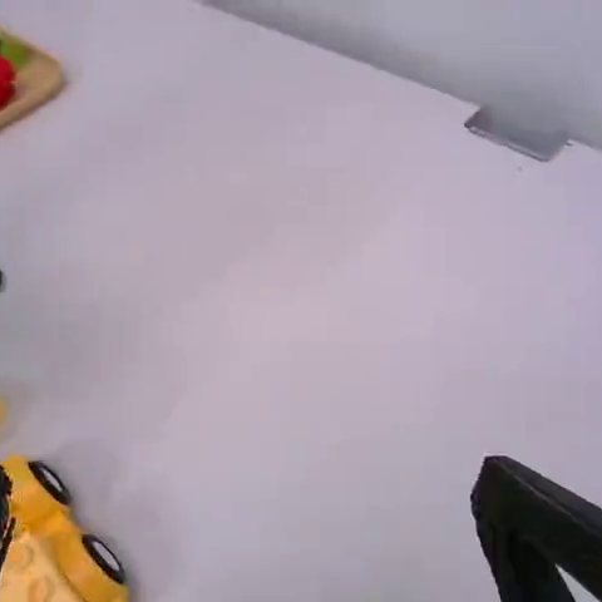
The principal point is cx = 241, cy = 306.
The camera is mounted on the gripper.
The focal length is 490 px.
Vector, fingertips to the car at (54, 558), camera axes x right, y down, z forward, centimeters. (-7.7, 6.8, 10.5)
